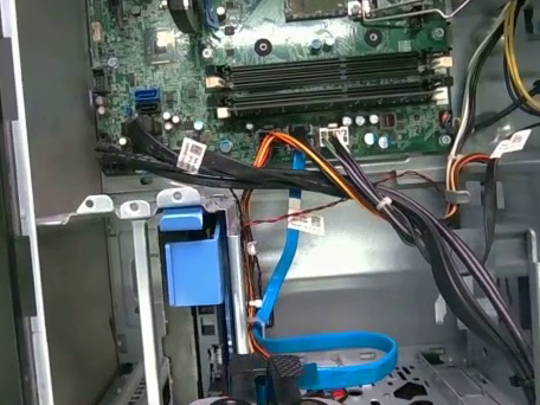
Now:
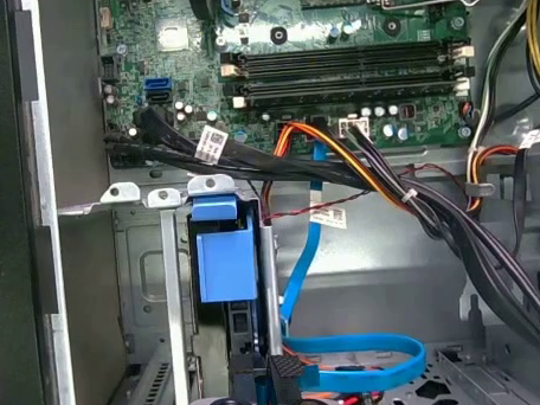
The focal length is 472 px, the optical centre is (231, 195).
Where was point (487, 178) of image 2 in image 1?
[466, 185]
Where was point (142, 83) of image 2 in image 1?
[132, 94]
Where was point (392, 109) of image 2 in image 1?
[373, 118]
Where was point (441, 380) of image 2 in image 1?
[420, 382]
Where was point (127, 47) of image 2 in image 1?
[118, 60]
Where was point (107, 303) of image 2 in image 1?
[97, 305]
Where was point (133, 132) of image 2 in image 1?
[123, 141]
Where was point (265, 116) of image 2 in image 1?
[249, 126]
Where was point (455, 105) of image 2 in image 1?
[435, 114]
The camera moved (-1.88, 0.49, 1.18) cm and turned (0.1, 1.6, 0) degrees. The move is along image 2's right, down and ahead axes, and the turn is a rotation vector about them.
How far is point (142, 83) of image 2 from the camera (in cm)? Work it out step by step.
Match in image 1: (132, 94)
Lens distortion: small
Without the rotation = (132, 94) rotated by (-0.1, -1.6, 0) degrees = (118, 94)
Shift in x = 118 - 142 = -24 px
Pixels from centre = 118 - 231 = -113 px
Depth = (focal length * move right - pixels from centre * move ahead) / shift = (472 * (-1.88) - (-113) * 1.18) / (-24) = (-887.36 - (-133.34)) / (-24) = -754.02 / (-24) = 31.4 cm
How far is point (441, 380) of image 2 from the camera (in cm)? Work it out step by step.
Match in image 1: (420, 382)
Lens distortion: small
Without the rotation = (420, 382) rotated by (-0.1, -1.6, 0) degrees = (405, 381)
Shift in x = 405 - 441 = -36 px
Pixels from centre = 405 - 231 = 174 px
Depth = (focal length * move right - pixels from centre * move ahead) / shift = (472 * (-1.88) - 174 * 1.18) / (-36) = (-887.36 - 205.32) / (-36) = -1092.68 / (-36) = 30.4 cm
